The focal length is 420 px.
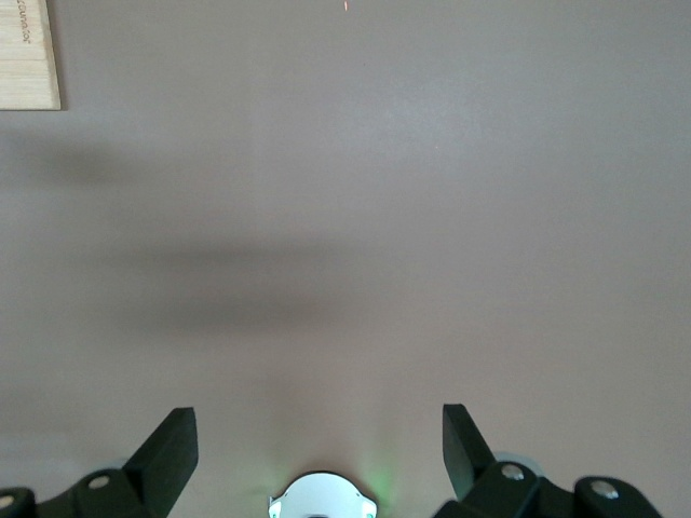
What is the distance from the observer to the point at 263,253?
2.097 ft

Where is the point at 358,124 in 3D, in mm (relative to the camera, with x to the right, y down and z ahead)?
(15, -195, 599)

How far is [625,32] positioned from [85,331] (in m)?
0.917

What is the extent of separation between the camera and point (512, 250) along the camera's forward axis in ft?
2.079

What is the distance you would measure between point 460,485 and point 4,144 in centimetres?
76.5

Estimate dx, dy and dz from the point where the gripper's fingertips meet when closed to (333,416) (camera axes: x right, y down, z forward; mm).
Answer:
(-14, 199, 530)

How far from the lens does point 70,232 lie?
63.6cm

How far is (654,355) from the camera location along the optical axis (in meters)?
0.664

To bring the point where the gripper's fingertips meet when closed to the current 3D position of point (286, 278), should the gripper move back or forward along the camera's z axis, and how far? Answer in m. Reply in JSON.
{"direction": "forward", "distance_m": 0.483}

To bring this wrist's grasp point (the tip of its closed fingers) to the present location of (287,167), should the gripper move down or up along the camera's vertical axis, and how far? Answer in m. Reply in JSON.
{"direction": "up", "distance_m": 0.196}

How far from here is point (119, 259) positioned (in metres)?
0.644

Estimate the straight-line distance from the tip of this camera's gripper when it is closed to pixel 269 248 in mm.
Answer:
493

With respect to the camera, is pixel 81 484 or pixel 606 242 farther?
pixel 606 242

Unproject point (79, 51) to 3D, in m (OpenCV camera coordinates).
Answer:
(-0.380, -0.296, 0.584)

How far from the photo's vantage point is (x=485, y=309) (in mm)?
653

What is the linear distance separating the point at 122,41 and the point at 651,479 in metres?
1.087

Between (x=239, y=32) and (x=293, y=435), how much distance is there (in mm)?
627

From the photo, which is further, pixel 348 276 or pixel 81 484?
pixel 348 276

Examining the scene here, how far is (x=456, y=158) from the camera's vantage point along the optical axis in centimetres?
60.7

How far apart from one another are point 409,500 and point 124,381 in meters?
0.526

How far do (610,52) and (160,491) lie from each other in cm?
71.3

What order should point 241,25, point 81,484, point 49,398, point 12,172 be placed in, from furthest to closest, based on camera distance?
1. point 49,398
2. point 12,172
3. point 241,25
4. point 81,484

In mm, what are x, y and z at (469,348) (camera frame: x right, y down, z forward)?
(193, 140, 666)

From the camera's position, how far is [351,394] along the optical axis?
0.685m

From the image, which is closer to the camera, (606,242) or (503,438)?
(606,242)

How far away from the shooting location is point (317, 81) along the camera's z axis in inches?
23.16

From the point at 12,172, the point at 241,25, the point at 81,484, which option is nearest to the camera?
the point at 81,484
